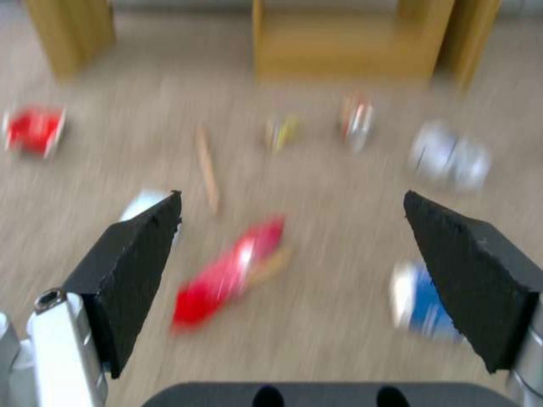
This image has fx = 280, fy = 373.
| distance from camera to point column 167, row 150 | 0.680 metres |
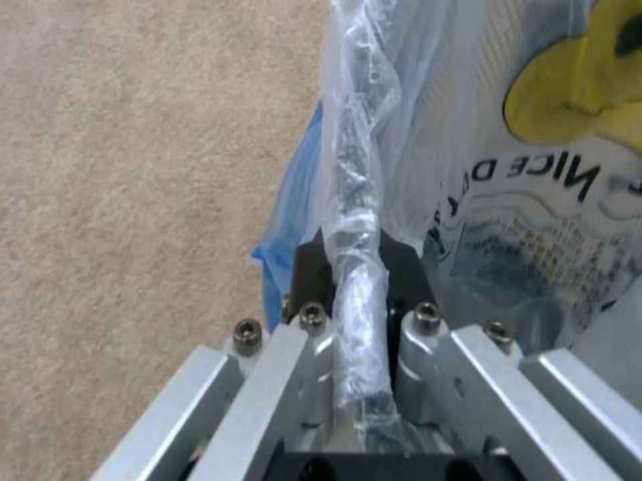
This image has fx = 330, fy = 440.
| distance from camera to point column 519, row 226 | 0.204 metres |
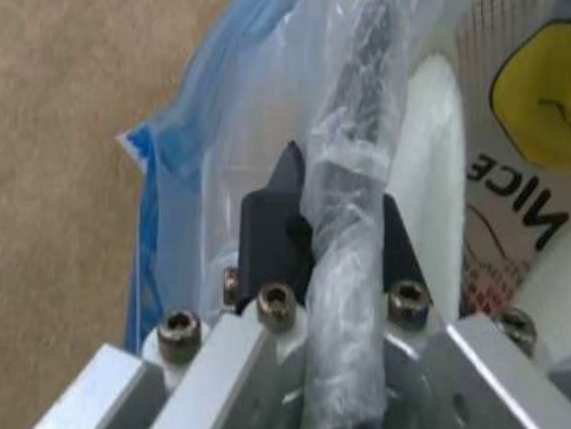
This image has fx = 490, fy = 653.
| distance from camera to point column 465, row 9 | 0.167 metres |
